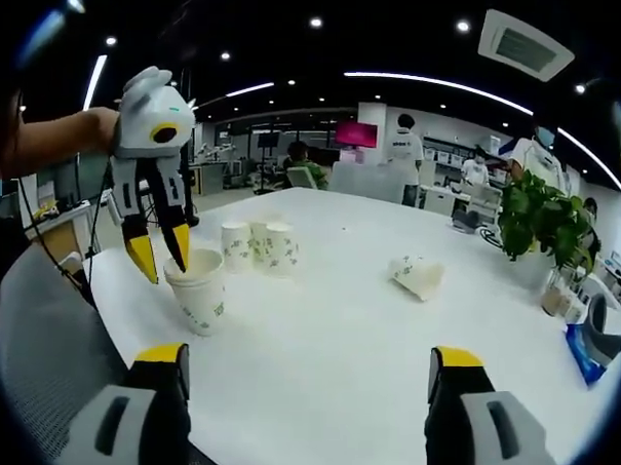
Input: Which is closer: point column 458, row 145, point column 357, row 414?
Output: Point column 357, row 414
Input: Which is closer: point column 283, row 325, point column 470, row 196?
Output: Point column 283, row 325
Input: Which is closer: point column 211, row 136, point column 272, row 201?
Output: Point column 272, row 201
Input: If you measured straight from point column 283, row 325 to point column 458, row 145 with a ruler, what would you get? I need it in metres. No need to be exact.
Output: 5.5 m
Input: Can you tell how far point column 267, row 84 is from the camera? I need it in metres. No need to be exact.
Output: 3.8 m
